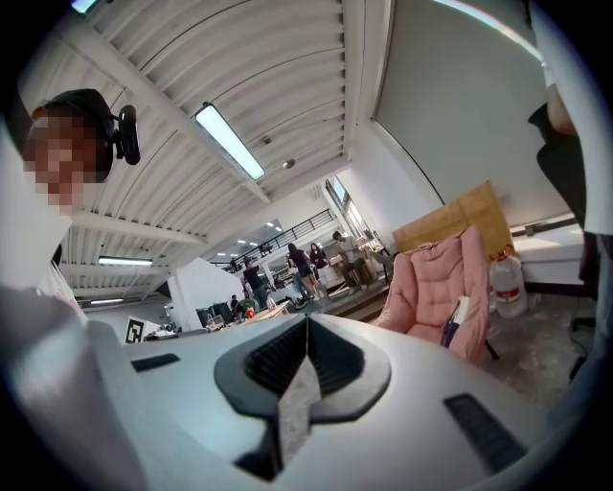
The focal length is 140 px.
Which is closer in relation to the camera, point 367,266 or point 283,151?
point 283,151

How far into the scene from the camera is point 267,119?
1.404 metres

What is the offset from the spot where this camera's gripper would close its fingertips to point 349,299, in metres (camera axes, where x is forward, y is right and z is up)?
(2.384, 0.766, -0.985)

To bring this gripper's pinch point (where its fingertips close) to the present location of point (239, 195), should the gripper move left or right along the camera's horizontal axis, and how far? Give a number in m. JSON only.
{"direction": "left", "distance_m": 1.213}

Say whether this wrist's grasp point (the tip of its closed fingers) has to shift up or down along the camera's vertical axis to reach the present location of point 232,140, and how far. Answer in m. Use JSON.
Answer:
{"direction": "up", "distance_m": 1.059}

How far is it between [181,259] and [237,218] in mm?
1964

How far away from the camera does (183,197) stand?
174.6 cm

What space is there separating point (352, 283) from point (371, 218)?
1637 mm

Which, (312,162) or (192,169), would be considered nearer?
(192,169)

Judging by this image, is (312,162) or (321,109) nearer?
(321,109)

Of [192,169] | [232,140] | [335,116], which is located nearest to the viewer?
[232,140]

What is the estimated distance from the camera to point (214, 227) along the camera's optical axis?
2.905m

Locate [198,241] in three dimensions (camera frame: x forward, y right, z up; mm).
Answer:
(2804, -2410, 29)

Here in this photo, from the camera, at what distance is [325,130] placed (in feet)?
6.380

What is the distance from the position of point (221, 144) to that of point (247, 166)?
1.473ft

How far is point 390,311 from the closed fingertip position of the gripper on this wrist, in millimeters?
942

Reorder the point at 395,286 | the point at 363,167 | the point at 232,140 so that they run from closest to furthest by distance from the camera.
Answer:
the point at 395,286
the point at 232,140
the point at 363,167

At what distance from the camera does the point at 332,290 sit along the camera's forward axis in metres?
3.173

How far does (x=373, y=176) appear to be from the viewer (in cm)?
229.8

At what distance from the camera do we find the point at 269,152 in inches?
75.16

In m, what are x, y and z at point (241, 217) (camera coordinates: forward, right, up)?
(2.873, -1.367, 0.528)

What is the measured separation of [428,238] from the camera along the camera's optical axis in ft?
5.092

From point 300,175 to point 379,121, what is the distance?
1.697 meters

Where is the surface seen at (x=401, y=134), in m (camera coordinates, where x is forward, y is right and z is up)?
(1.389, 1.185, 1.351)

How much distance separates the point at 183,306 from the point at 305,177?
14.430 feet

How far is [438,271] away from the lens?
27.15 inches

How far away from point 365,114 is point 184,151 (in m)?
2.371
